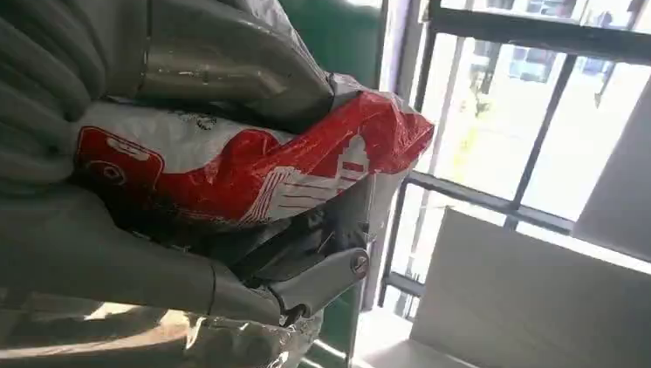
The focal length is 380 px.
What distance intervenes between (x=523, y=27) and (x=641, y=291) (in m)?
1.537

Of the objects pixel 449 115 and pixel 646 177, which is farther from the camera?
pixel 449 115

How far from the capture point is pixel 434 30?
2502 mm

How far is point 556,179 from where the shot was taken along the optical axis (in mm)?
2350

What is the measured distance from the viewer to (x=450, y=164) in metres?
2.774

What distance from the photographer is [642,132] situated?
6.237ft

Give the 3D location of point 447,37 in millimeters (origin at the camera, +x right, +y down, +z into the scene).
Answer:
(837, -1004, 2564)

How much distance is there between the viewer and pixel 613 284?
183.9 centimetres

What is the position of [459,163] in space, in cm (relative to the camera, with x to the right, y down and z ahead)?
(98.1, -15.0, 273.6)

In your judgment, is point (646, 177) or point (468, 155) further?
point (468, 155)

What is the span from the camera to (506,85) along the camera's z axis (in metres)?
2.452

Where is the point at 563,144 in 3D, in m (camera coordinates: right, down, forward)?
(1.473, -0.246, 2.285)

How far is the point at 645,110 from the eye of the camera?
6.143 ft

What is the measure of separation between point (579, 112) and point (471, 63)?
0.739 m

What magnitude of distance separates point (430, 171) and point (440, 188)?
0.535 feet

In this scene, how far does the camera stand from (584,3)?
2122 millimetres

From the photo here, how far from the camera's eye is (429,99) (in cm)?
272.5

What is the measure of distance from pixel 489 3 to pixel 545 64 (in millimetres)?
528

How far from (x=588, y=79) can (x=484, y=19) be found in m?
0.702

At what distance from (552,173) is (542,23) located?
0.906m
